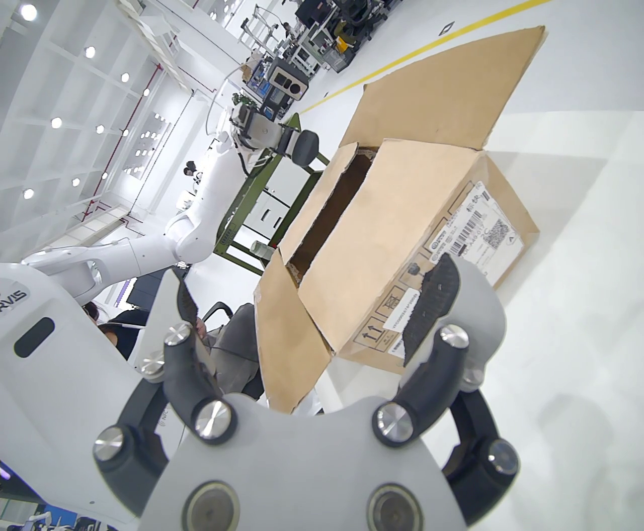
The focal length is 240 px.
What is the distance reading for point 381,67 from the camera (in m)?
2.71

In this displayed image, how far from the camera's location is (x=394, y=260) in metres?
0.23

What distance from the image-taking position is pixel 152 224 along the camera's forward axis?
591.5 cm

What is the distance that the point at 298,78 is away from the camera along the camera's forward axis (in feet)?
1.28

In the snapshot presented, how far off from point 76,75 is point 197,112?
2.36 metres

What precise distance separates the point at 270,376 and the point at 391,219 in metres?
0.26

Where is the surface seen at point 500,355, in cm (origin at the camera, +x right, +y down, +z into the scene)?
(21.7, 11.2, 25.6)

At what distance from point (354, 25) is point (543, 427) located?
16.262 ft

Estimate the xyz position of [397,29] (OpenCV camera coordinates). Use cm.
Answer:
(115.2, -297.1, 288.2)

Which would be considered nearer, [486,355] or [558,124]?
[486,355]

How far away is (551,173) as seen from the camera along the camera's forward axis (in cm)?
27.8

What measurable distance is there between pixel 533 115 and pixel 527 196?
0.14 metres

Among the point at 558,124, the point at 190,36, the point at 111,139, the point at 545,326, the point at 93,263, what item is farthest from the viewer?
the point at 111,139

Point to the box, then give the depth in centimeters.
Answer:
[403, 212], 23.8 centimeters

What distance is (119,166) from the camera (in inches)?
223.91

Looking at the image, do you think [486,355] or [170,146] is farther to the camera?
[170,146]

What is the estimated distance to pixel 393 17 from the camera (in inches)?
127.26

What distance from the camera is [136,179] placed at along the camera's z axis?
19.065 feet
